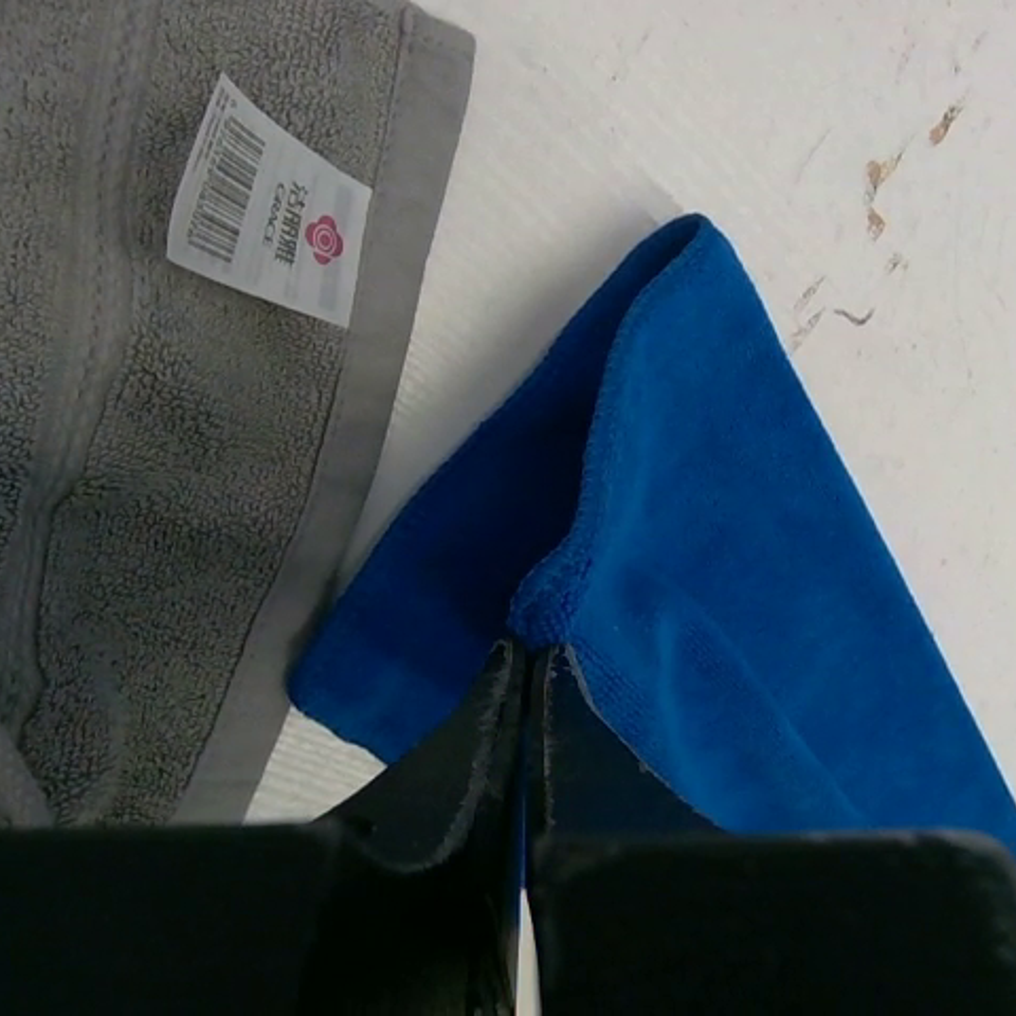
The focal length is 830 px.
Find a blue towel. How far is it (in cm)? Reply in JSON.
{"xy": [657, 513], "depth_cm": 22.0}
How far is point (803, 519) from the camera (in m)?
0.248
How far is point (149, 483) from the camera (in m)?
0.152
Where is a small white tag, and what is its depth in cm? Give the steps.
Position in the image: (265, 221)
Opposite edges: (249, 293), (303, 146)
Apparent span = √((303 − 249)² + (293 − 146)²) = 157 px
Physical span ≈ 2.9 cm
Depth = focal length × physical span / apparent span = 830 × 2.9 / 157 = 15.3 cm
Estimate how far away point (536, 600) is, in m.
0.154
